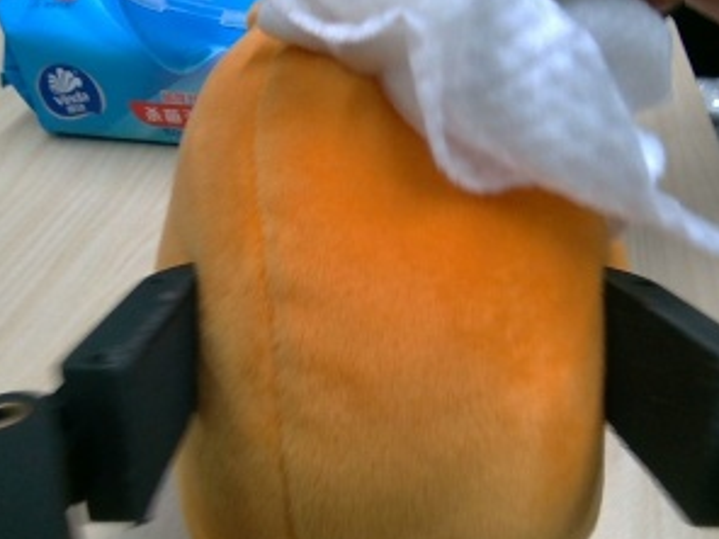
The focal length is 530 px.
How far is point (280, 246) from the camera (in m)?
0.08
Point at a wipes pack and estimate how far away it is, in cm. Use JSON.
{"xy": [120, 35], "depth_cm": 23.7}
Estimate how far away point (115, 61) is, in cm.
24.0
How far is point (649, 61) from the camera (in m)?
0.12
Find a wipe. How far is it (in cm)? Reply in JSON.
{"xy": [518, 64], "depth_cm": 8.4}
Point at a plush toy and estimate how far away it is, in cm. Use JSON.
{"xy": [397, 430], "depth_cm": 7.5}
